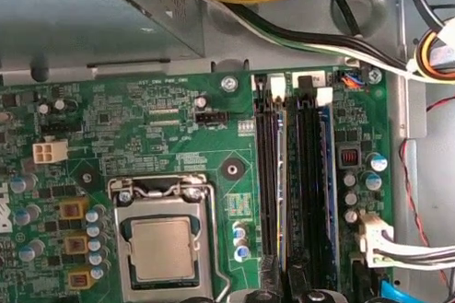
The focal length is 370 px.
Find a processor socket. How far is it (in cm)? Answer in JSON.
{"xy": [161, 249], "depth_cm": 18.4}
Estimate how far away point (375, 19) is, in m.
0.192
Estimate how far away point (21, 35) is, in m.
0.114
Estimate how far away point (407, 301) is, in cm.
15.8
